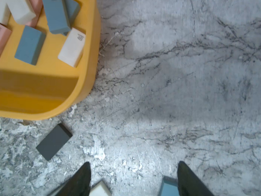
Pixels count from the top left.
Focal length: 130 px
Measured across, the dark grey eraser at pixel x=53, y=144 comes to 2.6 centimetres.
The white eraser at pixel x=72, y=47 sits 17.0 centimetres from the camera.
